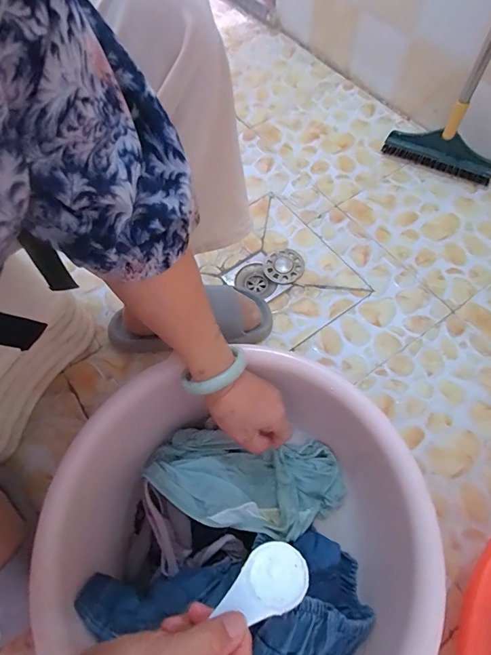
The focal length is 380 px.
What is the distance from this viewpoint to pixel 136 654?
0.24 m

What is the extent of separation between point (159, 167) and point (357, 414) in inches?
12.90

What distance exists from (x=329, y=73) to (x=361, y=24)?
129mm

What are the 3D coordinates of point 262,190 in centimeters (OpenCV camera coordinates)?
(3.6, -28.3, 78.7)

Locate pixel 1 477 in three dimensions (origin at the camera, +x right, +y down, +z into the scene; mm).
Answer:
(-339, 209, 529)

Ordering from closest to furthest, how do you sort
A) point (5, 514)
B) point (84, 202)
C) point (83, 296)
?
point (84, 202) → point (5, 514) → point (83, 296)

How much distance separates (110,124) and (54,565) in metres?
0.41

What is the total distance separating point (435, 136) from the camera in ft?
2.48

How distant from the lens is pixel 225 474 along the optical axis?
0.47m

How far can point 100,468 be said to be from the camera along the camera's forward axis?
434 millimetres

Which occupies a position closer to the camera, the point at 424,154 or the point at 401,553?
the point at 401,553

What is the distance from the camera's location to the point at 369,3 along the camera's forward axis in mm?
789

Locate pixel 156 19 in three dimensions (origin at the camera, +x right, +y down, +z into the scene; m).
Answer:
(-0.061, -0.214, 0.264)

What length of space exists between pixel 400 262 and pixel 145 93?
0.56 meters

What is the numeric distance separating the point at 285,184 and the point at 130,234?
586 mm

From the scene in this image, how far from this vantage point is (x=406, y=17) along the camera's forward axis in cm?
74.3

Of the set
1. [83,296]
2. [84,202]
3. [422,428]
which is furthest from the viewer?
[83,296]

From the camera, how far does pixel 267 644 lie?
333 mm

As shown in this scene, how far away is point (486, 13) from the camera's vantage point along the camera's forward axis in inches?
23.95

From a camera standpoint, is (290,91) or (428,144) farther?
(290,91)

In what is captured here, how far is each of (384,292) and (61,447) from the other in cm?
59.1

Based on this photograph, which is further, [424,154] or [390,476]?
[424,154]

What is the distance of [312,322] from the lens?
0.66 metres
